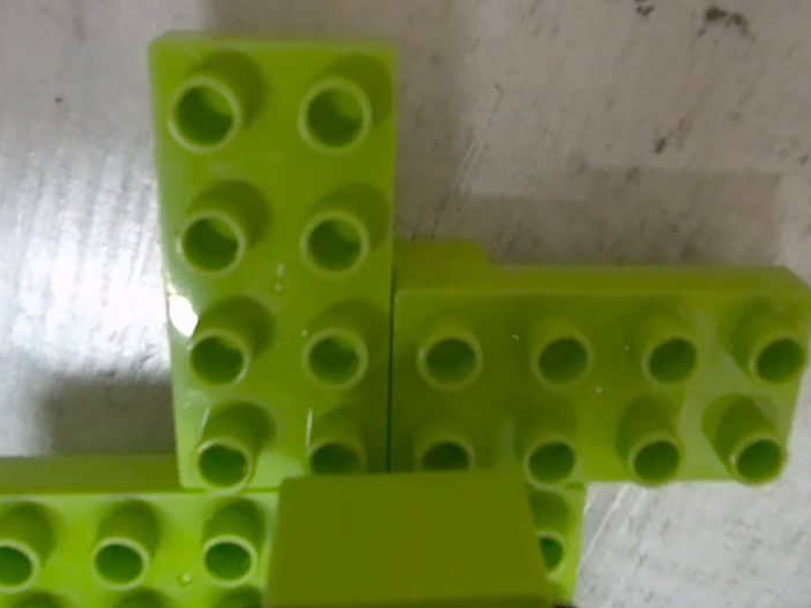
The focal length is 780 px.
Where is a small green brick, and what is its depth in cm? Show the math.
Location: (276, 113)
Endpoints: (164, 263), (391, 257)
Span in pixels = sqrt((391 - 164)^2 + (263 - 257)^2) = 227 px
Actual span: about 3.1 cm
Depth = focal length * actual span / span in pixels = 780 * 3.1 / 227 = 10.7 cm
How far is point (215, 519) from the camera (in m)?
0.12
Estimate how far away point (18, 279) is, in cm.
12.9
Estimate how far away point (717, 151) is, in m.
0.14
